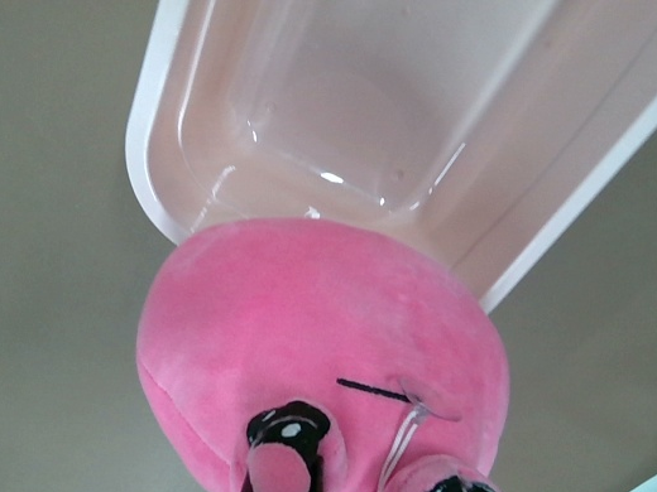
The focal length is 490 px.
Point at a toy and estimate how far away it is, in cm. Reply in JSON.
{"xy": [303, 339], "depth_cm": 19.0}
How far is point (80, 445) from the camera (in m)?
0.62
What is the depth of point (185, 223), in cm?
27.8
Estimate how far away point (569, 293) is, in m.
0.46
